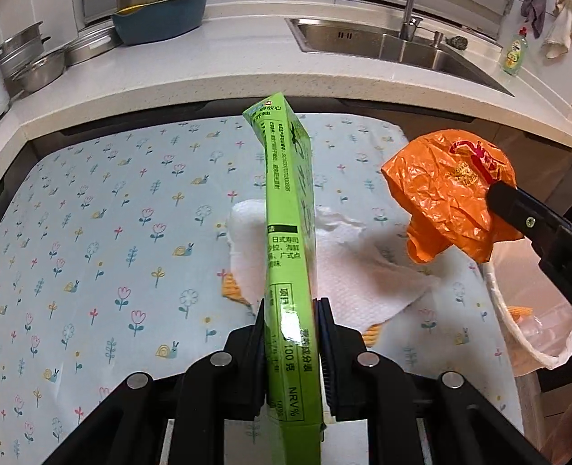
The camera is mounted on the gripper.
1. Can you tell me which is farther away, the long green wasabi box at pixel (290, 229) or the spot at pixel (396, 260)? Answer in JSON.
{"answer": "spot at pixel (396, 260)"}
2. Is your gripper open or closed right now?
It looks closed around the long green package.
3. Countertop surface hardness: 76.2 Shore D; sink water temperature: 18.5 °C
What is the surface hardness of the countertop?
76.2 Shore D
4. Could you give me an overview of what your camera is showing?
I'm looking at a kitchen table with a light blue patterned cloth, with a long green package upright in front of me and a crumpled orange wrapper to the right. A white cloth lies on the table behind the package. Further back there is a pale countertop with metal pans, a dark blue basin and a sink.
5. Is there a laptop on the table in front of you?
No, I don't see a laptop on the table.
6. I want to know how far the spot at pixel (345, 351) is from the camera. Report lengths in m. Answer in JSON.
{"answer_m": 0.079}
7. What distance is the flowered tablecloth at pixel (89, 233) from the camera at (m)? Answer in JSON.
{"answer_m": 0.266}
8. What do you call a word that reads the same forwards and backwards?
A palindrome
